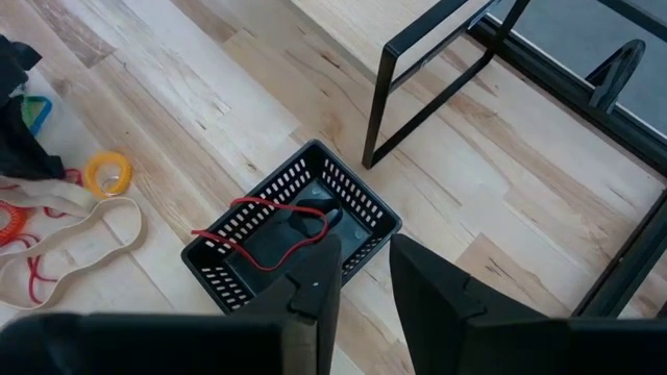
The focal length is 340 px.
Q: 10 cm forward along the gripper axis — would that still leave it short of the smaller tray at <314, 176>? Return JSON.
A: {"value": true}
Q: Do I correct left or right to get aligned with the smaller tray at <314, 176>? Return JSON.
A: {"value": "left"}
